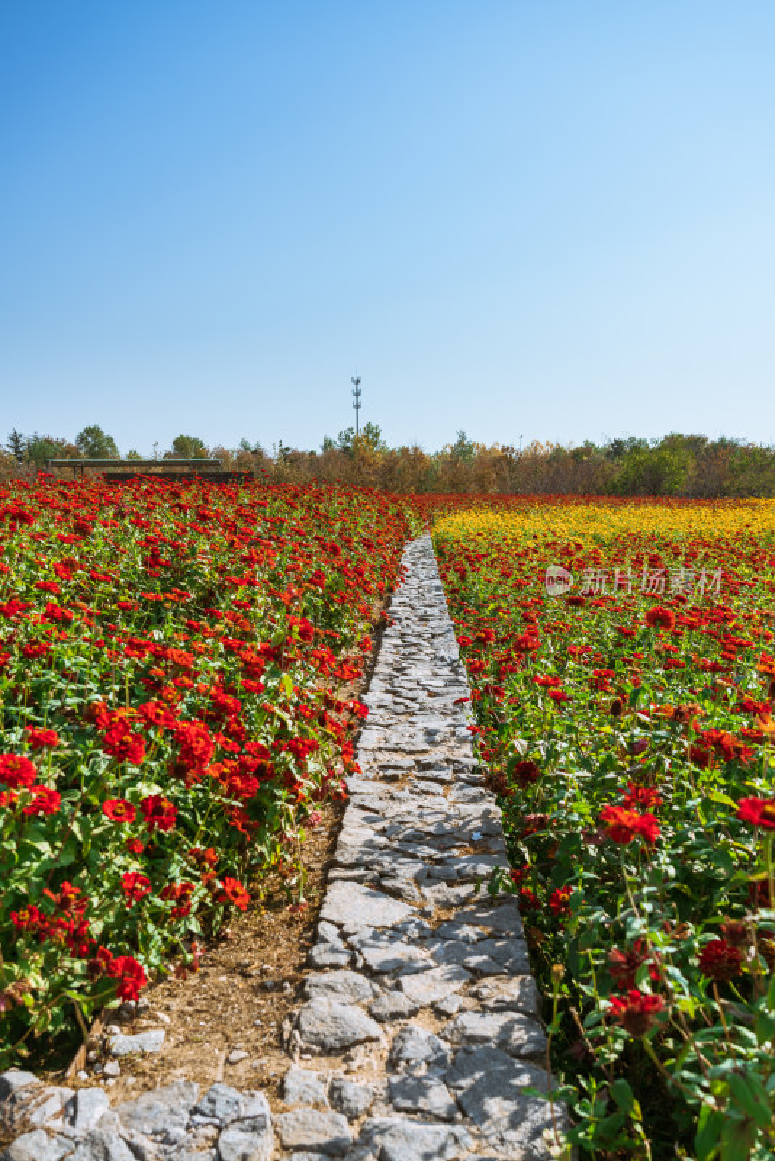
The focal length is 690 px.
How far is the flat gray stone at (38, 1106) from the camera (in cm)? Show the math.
Endpoints: (2, 1110), (74, 1108)
Physical span ~ 19.9 cm
Apparent span = sqrt((74 - 2)**2 + (1110 - 1108)**2) = 72 px
Distance from the camera = focal length * physical span / apparent span = 690 * 19.9 / 72 = 190.7 cm
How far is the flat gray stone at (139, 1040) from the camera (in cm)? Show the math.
Endpoints: (106, 1045), (164, 1039)
Physical span ~ 18.7 cm
Apparent span = sqrt((164 - 106)**2 + (1045 - 1039)**2) = 58 px
Distance from the camera = focal length * physical span / apparent span = 690 * 18.7 / 58 = 222.5 cm
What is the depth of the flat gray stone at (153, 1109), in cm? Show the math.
Endpoints: (118, 1108), (193, 1108)
Physical span ~ 21.2 cm
Apparent span = 193 - 118 = 75 px
Distance from the camera = focal length * physical span / apparent span = 690 * 21.2 / 75 = 195.0 cm
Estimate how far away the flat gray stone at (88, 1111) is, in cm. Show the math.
Endpoints: (83, 1088), (83, 1134)
Physical span ~ 12.6 cm
Apparent span = 1134 - 1088 = 46 px
Distance from the camera = focal length * physical span / apparent span = 690 * 12.6 / 46 = 189.0 cm
